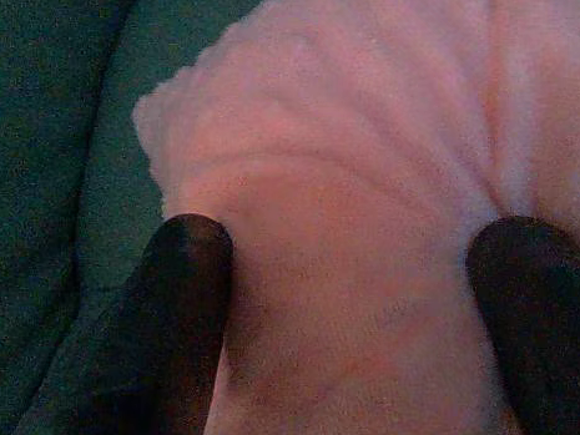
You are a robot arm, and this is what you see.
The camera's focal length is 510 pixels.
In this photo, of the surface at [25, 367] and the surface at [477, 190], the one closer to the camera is the surface at [477, 190].
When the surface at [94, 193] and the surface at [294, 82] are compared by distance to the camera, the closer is the surface at [294, 82].
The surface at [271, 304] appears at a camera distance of 96 millimetres.
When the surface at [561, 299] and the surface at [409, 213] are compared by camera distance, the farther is the surface at [409, 213].
